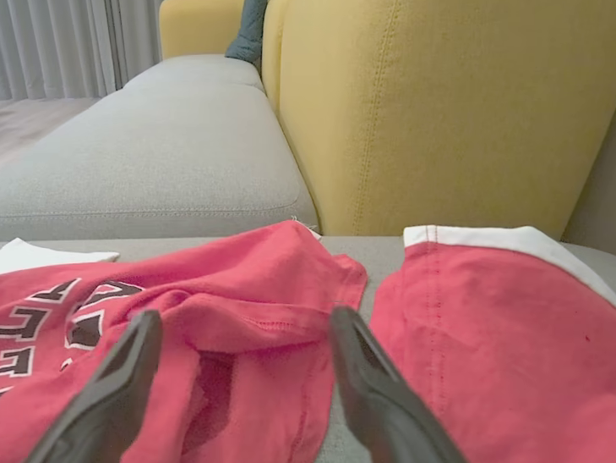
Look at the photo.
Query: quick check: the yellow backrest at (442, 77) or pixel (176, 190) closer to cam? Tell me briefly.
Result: That's the yellow backrest at (442, 77).
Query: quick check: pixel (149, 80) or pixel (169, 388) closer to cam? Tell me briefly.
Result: That's pixel (169, 388).
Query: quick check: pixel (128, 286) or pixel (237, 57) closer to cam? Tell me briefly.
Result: That's pixel (128, 286).
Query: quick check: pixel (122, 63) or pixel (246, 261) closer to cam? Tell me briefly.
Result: That's pixel (246, 261).
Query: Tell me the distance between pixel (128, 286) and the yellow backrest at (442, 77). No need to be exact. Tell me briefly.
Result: Roughly 40 centimeters in a straight line.
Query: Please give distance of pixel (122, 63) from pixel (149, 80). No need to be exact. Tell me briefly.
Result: approx 217 centimeters
